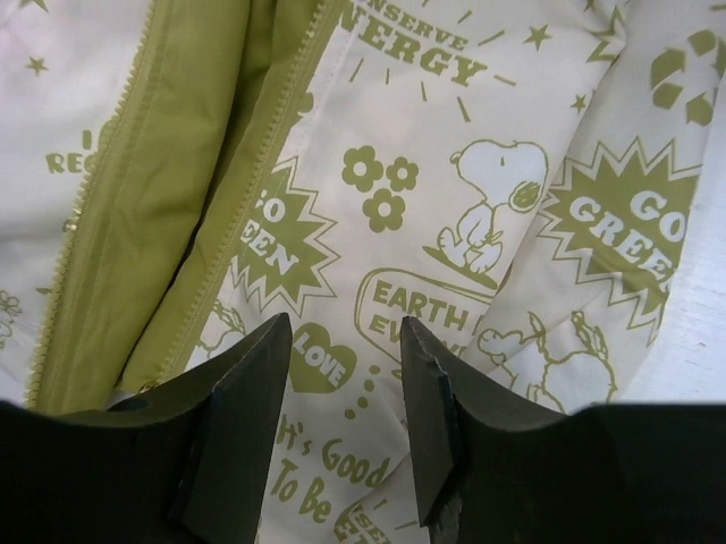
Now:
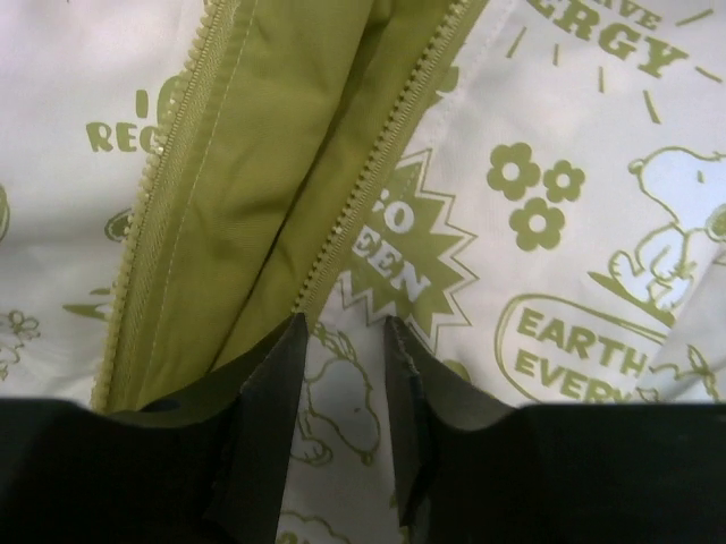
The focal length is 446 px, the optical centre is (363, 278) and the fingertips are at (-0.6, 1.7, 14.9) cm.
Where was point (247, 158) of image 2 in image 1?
[158, 172]
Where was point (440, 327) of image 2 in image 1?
[307, 297]
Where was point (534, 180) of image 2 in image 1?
[379, 175]
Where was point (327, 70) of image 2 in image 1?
[211, 104]
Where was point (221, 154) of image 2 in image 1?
[139, 171]
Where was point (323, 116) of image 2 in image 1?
[213, 138]
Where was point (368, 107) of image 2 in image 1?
[254, 131]
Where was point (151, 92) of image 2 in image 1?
[94, 131]
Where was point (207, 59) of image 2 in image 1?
[130, 105]
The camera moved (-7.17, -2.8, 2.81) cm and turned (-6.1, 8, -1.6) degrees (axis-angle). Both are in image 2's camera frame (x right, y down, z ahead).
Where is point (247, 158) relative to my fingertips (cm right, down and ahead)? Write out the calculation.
Match in image 1: (158, 172)
Lens distortion: small
Corrected for the turn = (158, 172) rotated by (6.1, -8, 1.6) degrees = (72, 102)
Disparity in x = 72 - 247 = -175 px
Pixels from centre = 72 - 363 = -291 px
Depth = (focal length * move right - pixels from centre * move ahead) / disparity = (446 * (-7.17) - (-291) * 2.81) / (-175) = (-3197.82 - (-817.71)) / (-175) = -2380.11 / (-175) = 13.6 cm
Right of the camera = (x - centre x) * depth / focal length = (247 - 363) * 13.6 / 446 = -3.5 cm
Down from the camera = (y - centre y) * depth / focal length = (158 - 278) * 13.6 / 446 = -3.7 cm
From the fingertips = (right, down, depth) - fingertips = (-3.5, -3.7, 13.6) - (-0.6, 1.7, 14.9) = (-2.9, -5.4, -1.3) cm
Would the fingertips close on that exact spot? no
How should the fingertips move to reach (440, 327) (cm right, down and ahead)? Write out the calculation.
Match in image 1: (307, 297)
Lens distortion: small
Corrected for the turn = (307, 297) rotated by (6.1, -8, 1.6) degrees = (242, 247)
Disparity in x = 242 - 440 = -198 px
Pixels from centre = 242 - 363 = -121 px
Depth = (focal length * move right - pixels from centre * move ahead) / disparity = (446 * (-7.17) - (-121) * 2.81) / (-198) = (-3197.82 - (-340.01)) / (-198) = -2857.81 / (-198) = 14.4 cm
Right of the camera = (x - centre x) * depth / focal length = (440 - 363) * 14.4 / 446 = 2.5 cm
Down from the camera = (y - centre y) * depth / focal length = (327 - 278) * 14.4 / 446 = 1.6 cm
From the fingertips = (right, down, depth) - fingertips = (2.5, 1.6, 14.4) - (-0.6, 1.7, 14.9) = (3.1, -0.1, -0.5) cm
Would the fingertips close on that exact spot? maybe
